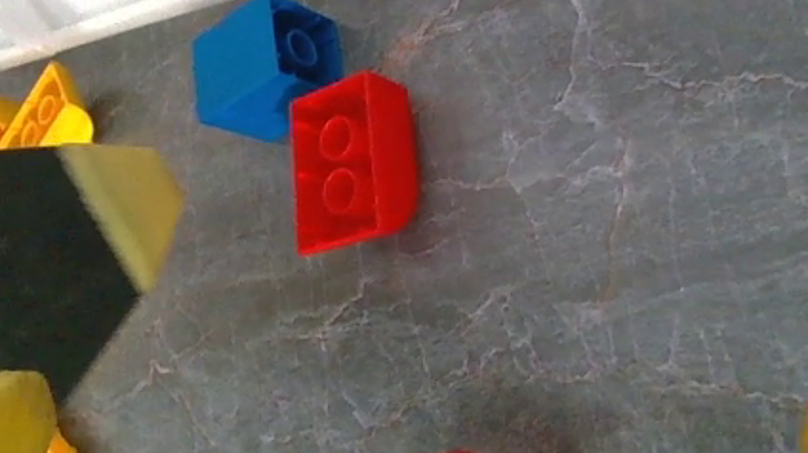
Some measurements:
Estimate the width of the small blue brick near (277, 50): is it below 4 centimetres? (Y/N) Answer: N
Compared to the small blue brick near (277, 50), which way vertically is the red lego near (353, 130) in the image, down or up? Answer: down
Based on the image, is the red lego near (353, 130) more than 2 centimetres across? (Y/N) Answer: Y
